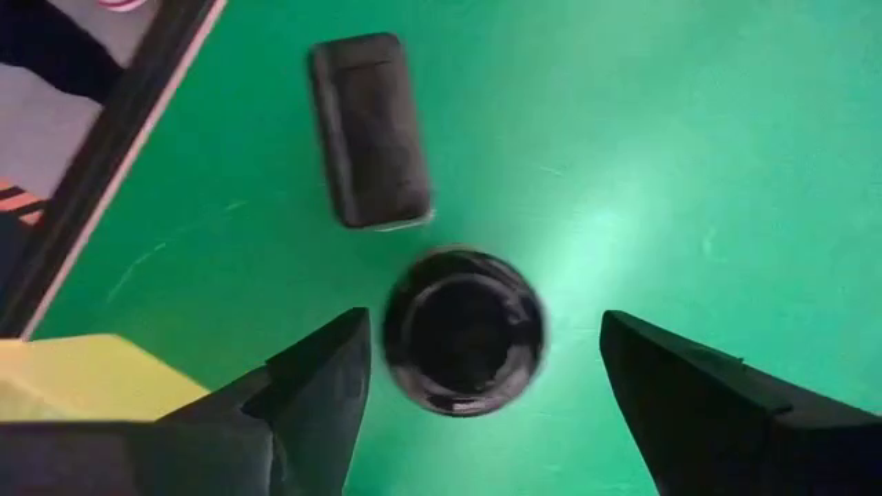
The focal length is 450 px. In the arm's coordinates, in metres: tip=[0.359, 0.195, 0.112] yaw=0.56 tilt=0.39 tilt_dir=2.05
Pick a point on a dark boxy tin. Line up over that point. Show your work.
Dark boxy tin: at (370, 131)
Going straight down, the gripper lands at: (486, 323)
Gap right in the picture ≈ -0.033 m
Gap up in the picture ≈ 0.056 m
Picture right, in the arm's axes = (cos(yaw), sin(yaw)) = (cos(0.56), sin(0.56)) = (0.847, 0.531)
Picture up, in the arm's axes = (-sin(yaw), cos(yaw)) = (-0.531, 0.847)
Move = gap right × picture right + gap up × picture up = -0.033 × (0.847, 0.531) + 0.056 × (-0.531, 0.847) = (-0.058, 0.030) m
New position = tip + move = (0.359, 0.195) + (-0.058, 0.030) = (0.301, 0.225) m
Length of the move = √((-0.058)² + 0.030²) = 0.065 m
Already lined up (within 0.02 m)? 0.065 ≥ 0.02, so no
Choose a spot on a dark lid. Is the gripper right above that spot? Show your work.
Dark lid: at (462, 331)
Going straight down, the gripper lands at: (486, 323)
Gap right in the picture ≈ -0.007 m
Gap up in the picture ≈ -0.002 m
Picture right, in the arm's axes = (cos(yaw), sin(yaw)) = (cos(0.56), sin(0.56)) = (0.847, 0.531)
Picture up, in the arm's axes = (-sin(yaw), cos(yaw)) = (-0.531, 0.847)
Move = gap right × picture right + gap up × picture up = -0.007 × (0.847, 0.531) + (-0.002) × (-0.531, 0.847) = (-0.005, -0.005) m
New position = tip + move = (0.359, 0.195) + (-0.005, -0.005) = (0.354, 0.190) m
Length of the move = √((-0.005)² + (-0.005)²) = 0.007 m
Lined up (within 0.02 m)? 0.007 < 0.02, so yes
